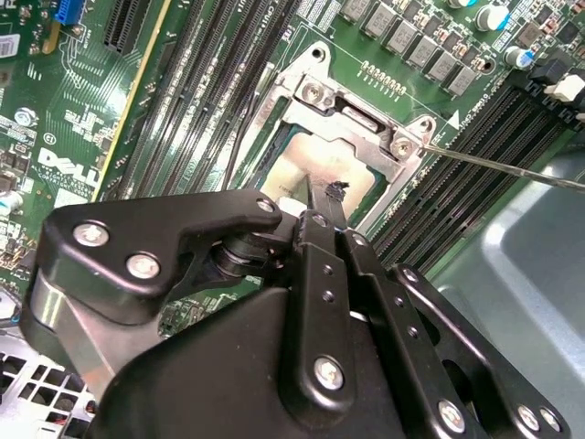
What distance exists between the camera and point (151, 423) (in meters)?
0.048

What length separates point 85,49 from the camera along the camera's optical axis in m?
0.138

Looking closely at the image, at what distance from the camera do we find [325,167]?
0.519ft

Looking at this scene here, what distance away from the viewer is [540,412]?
8.4cm

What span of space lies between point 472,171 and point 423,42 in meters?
0.064

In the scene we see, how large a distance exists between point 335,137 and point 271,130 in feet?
0.089

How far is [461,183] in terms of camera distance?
169 millimetres

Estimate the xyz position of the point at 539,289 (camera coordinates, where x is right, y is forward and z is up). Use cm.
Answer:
(10.5, 15.2, -3.0)

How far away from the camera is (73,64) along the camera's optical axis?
141mm

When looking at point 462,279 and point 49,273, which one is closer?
point 49,273

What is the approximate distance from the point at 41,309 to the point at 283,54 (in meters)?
0.118

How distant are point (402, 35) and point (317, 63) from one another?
0.033 meters

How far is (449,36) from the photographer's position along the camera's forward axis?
0.456ft

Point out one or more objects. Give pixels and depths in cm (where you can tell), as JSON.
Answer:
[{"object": "cpu cover", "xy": [357, 115], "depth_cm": 15.1}, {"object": "thin wire lever", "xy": [512, 169]}]

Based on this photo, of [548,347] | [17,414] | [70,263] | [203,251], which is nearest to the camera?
[70,263]

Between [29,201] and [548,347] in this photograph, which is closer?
[548,347]

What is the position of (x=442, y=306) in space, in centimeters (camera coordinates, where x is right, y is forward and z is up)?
(4.6, 11.0, -2.7)

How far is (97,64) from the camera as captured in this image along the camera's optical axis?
0.141 metres
